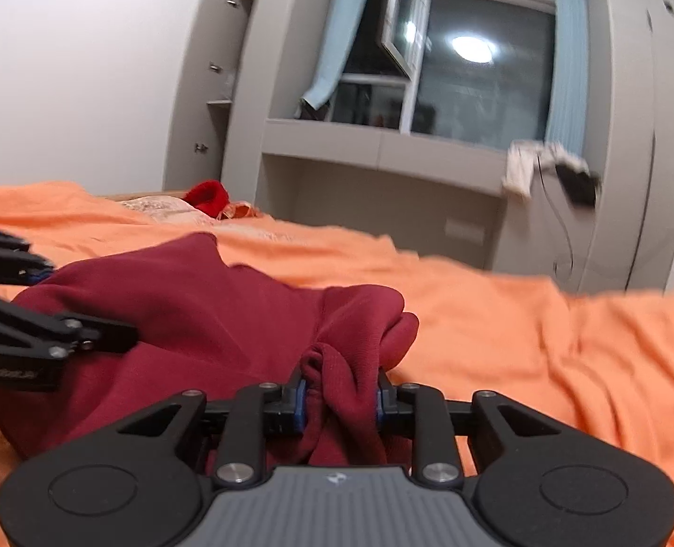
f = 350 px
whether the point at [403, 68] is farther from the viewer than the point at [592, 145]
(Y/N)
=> Y
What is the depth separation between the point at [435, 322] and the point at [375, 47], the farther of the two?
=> 5.8 ft
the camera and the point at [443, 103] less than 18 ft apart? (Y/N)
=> Y
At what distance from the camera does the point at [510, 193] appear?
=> 4.9 ft
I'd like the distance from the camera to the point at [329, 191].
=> 7.8 ft
